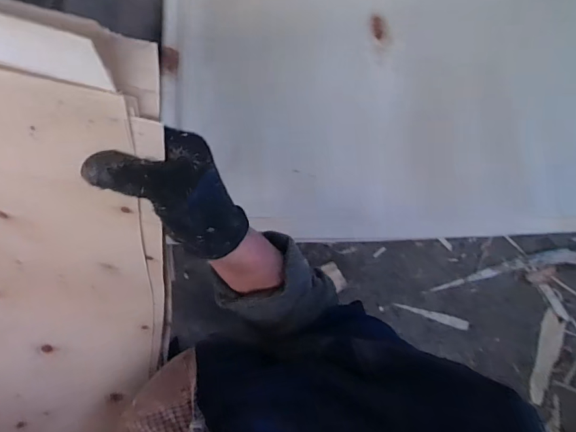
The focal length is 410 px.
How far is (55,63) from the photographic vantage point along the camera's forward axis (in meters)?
0.223

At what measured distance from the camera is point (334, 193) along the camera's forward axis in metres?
0.567

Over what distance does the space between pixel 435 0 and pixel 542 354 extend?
116.6cm

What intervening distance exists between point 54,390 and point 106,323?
0.102 metres

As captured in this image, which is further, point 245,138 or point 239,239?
point 245,138

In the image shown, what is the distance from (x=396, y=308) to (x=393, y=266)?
0.139 m

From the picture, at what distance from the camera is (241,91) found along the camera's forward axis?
0.595m

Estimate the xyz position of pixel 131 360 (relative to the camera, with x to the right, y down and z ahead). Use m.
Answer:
(-0.201, 0.187, 0.516)

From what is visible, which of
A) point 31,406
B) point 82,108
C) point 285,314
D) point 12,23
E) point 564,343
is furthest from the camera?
point 564,343

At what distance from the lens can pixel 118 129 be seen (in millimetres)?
263

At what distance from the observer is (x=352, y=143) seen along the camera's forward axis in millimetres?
578

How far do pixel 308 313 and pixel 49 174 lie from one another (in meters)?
0.248

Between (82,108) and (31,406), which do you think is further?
(31,406)

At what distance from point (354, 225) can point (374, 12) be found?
322mm

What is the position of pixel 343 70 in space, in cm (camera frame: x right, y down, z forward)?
(8.1, -21.4, 59.9)

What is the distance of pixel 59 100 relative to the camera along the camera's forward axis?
245 mm

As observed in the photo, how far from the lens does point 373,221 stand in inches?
21.92

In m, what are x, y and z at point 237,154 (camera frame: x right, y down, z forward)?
(-0.072, -0.088, 0.573)

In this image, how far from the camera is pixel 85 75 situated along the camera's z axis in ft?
0.749

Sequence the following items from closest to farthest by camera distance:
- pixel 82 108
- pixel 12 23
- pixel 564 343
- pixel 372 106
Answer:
1. pixel 12 23
2. pixel 82 108
3. pixel 372 106
4. pixel 564 343

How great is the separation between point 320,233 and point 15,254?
0.356 m

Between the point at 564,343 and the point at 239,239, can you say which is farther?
the point at 564,343

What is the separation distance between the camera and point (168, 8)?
605 mm
